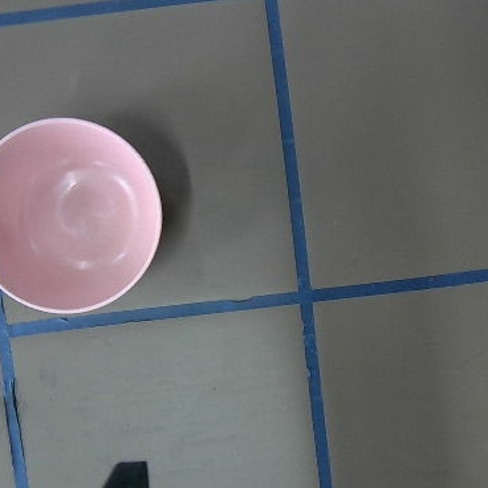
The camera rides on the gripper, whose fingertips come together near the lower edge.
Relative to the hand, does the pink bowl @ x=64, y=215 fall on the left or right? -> left
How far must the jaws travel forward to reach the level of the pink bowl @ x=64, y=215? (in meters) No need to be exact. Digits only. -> 0.32
